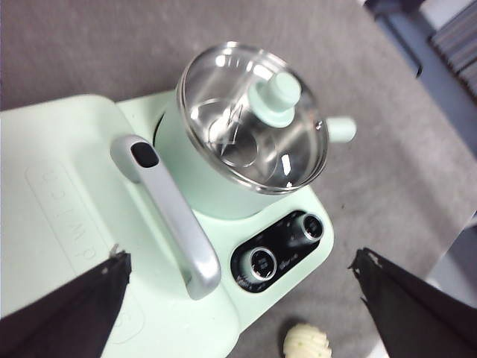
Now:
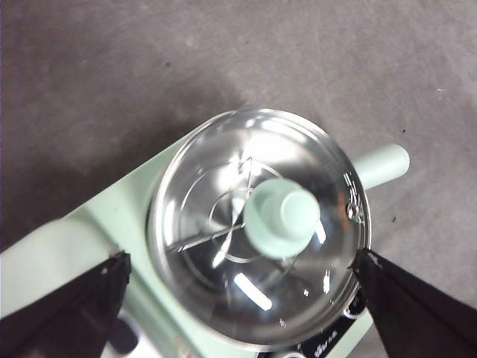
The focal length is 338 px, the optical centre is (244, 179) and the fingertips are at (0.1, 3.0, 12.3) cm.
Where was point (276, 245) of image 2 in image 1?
[270, 115]
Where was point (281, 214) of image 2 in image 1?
[274, 87]
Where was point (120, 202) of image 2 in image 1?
[137, 113]
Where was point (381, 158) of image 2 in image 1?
[336, 123]
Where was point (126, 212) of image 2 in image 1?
[141, 122]
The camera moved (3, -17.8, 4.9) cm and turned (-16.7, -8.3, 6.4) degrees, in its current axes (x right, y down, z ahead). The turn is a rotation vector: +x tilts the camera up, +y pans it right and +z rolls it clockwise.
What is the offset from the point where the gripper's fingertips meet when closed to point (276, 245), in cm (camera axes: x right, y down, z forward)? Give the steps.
In image 1: (270, 115)
Lens distortion: small
Corrected for the turn = (270, 115) rotated by (16.7, 8.3, -6.4) degrees = (312, -5)
Parallax in y = -5 - 245 = -250 px
Pixels from centre = -5 - 179 = -184 px
Depth = (focal length · move down - pixels from centre · move ahead) / parallax = (338 · (-17.8) - (-184) · 4.9) / (-250) = (-6016.4 - (-901.6)) / (-250) = -5114.8 / (-250) = 20.5 cm
Right of the camera = (x - centre x) · depth / focal length = (276 - 244) · 20.5 / 338 = 1.9 cm
Down from the camera = (y - centre y) · depth / focal length = (245 - 179) · 20.5 / 338 = 4.0 cm
From the fingertips = (right, down, depth) - fingertips = (1.9, 4.0, 20.5) - (0.1, 3.0, 12.3) = (1.8, 1.0, 8.2) cm
Between the fingers? no
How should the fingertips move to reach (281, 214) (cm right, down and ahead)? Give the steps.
In image 1: (274, 87)
Lens distortion: small
Corrected for the turn = (274, 87) rotated by (16.7, 8.3, -6.4) degrees = (314, -42)
Parallax in y = -42 - 214 = -256 px
Pixels from centre = -42 - 179 = -221 px
Depth = (focal length · move down - pixels from centre · move ahead) / parallax = (338 · (-17.8) - (-221) · 4.9) / (-256) = (-6016.4 - (-1082.9)) / (-256) = -4933.5 / (-256) = 19.3 cm
Right of the camera = (x - centre x) · depth / focal length = (281 - 244) · 19.3 / 338 = 2.1 cm
Down from the camera = (y - centre y) · depth / focal length = (214 - 179) · 19.3 / 338 = 2.0 cm
From the fingertips = (right, down, depth) - fingertips = (2.1, 2.0, 19.3) - (0.1, 3.0, 12.3) = (2.0, -1.0, 7.0) cm
Between the fingers? no
